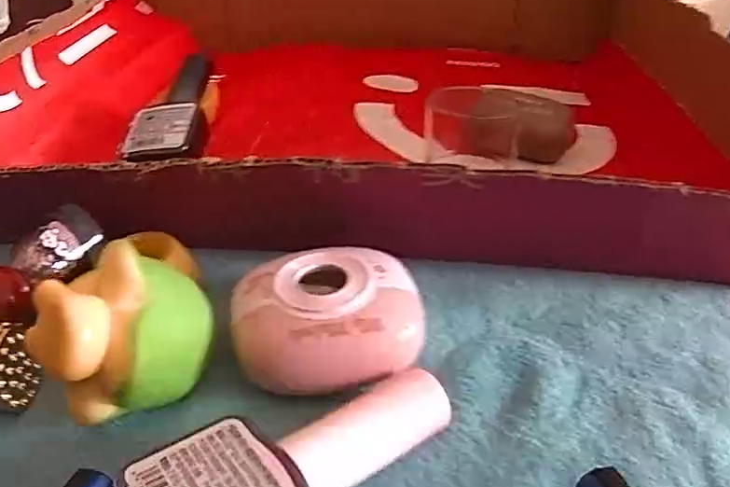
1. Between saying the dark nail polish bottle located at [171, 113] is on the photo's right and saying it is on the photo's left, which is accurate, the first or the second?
The second.
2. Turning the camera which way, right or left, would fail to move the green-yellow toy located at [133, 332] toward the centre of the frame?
Right.
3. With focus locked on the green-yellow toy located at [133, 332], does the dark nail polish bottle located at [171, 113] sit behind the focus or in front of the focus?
Behind the focus.
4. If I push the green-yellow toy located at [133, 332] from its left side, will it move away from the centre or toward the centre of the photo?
Toward the centre.
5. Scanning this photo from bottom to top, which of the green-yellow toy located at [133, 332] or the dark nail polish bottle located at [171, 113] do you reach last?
The dark nail polish bottle.
